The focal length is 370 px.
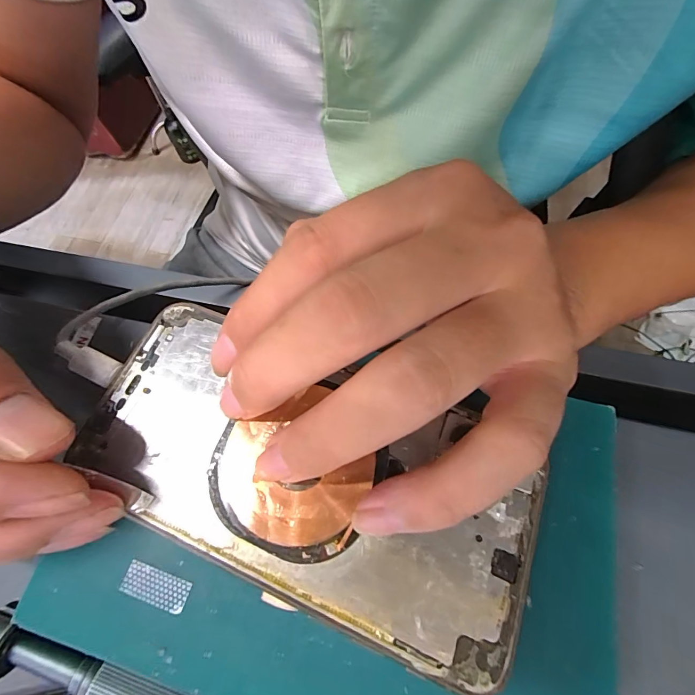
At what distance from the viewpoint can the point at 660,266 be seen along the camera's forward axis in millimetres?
181

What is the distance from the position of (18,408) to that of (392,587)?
107mm

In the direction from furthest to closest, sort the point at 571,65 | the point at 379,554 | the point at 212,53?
the point at 212,53, the point at 571,65, the point at 379,554

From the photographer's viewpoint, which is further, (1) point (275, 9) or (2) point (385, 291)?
(1) point (275, 9)

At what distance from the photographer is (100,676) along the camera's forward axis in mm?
107

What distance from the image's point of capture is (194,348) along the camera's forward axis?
0.132m

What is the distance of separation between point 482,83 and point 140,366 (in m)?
0.204

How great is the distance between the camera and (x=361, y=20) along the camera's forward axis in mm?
167

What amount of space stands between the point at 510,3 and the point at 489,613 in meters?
0.229

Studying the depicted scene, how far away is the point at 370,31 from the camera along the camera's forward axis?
17.2 centimetres

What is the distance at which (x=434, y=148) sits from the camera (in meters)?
0.213

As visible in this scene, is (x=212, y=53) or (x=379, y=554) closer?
(x=379, y=554)

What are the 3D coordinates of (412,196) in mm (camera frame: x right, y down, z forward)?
(19, -44, 106)

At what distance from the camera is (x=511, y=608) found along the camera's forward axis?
100 mm

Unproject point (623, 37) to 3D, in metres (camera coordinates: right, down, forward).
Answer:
(0.126, -0.142, 0.164)

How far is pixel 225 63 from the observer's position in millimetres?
202

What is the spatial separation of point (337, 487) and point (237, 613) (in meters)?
0.045

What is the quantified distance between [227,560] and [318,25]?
0.761 ft

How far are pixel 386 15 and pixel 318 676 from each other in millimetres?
253

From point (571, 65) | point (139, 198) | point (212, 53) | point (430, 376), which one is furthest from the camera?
point (139, 198)

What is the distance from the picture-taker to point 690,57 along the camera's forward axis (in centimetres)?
16.4

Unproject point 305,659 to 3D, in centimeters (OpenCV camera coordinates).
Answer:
(-1.2, 8.5, 10.6)

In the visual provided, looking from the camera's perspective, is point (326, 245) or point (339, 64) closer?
point (326, 245)
